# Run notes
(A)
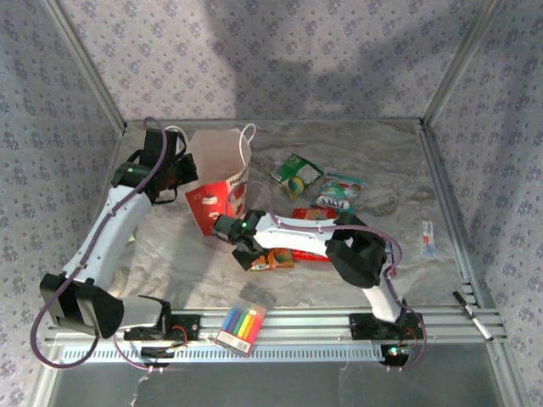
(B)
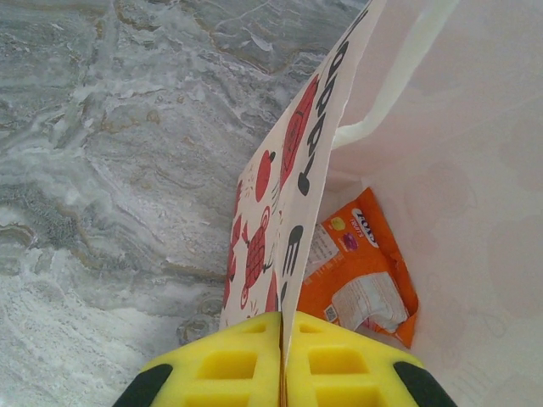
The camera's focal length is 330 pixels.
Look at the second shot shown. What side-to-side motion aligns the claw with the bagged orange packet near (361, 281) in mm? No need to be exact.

65 millimeters to the right.

